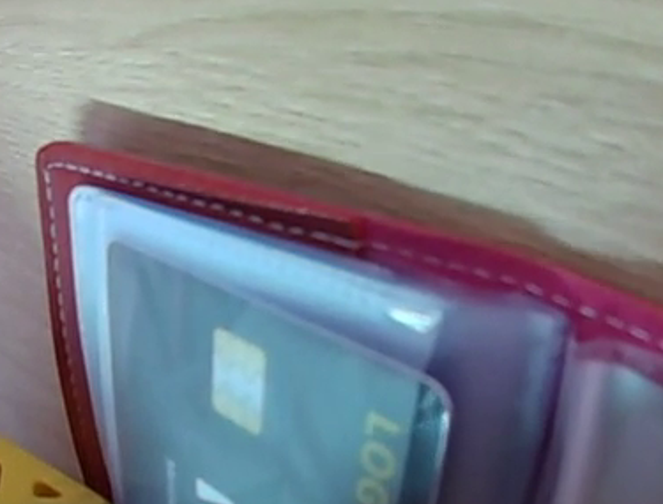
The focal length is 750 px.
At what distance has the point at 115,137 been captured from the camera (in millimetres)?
108

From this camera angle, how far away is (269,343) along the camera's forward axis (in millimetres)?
80

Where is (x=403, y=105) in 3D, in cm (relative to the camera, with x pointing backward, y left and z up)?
(-7.7, -0.8, 1.5)

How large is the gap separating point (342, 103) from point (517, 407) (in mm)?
37

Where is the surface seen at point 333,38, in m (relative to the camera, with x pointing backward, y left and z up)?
(-0.080, 0.000, 0.024)

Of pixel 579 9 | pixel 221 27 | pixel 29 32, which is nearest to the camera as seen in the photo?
pixel 579 9

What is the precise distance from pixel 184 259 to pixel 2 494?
65 millimetres

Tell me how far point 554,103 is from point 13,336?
0.122m

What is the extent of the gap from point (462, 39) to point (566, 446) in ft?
0.135

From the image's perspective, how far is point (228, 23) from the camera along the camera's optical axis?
8.9cm

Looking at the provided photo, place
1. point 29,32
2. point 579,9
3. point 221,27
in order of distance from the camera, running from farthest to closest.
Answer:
point 29,32, point 221,27, point 579,9

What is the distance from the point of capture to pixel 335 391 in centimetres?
7.5

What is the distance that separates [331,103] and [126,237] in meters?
0.032

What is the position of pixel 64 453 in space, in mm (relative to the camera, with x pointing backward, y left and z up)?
(-143, 55, -41)

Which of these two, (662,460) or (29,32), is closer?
(662,460)

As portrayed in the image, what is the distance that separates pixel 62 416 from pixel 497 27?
0.113m

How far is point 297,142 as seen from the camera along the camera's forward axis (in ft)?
0.284

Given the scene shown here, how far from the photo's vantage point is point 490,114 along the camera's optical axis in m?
0.071

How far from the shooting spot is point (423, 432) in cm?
7.0

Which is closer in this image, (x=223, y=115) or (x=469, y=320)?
(x=469, y=320)

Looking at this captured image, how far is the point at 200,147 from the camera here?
9.7cm

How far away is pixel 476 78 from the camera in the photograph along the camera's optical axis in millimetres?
71

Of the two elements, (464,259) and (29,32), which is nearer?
(464,259)
